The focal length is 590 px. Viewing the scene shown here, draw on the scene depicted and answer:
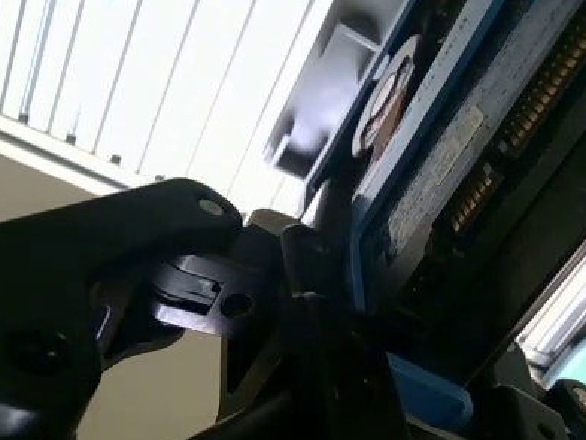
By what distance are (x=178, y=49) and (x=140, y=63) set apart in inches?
1.34

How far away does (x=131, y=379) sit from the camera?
1615 millimetres

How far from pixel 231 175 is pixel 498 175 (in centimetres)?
46.1

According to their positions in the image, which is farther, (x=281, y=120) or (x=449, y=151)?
(x=281, y=120)

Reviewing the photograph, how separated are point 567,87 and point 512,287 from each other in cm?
3.3

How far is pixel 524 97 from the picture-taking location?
0.093m

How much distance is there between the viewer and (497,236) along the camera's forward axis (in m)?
0.095

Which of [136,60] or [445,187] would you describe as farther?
[136,60]

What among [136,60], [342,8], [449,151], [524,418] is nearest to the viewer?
[524,418]

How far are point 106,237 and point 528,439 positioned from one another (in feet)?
0.231

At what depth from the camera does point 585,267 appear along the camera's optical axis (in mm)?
552

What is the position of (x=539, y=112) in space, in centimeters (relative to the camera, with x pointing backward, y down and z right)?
(-9.2, -1.7, 3.9)

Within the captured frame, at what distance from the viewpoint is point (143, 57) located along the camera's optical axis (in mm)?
512

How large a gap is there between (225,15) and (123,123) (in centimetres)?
13.0

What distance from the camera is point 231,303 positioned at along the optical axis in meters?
0.107

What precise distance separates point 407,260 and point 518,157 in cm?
2.6

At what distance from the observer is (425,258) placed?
0.328 feet

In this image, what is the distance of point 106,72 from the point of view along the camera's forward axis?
1.707 feet

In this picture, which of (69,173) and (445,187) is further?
(69,173)

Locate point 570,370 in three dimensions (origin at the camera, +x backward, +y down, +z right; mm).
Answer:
(-554, 152, 280)

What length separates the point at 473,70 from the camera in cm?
11.4

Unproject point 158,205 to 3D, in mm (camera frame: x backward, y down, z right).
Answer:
(-102, -2, -22)

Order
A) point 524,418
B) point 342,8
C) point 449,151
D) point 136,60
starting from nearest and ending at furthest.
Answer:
point 524,418 → point 449,151 → point 342,8 → point 136,60
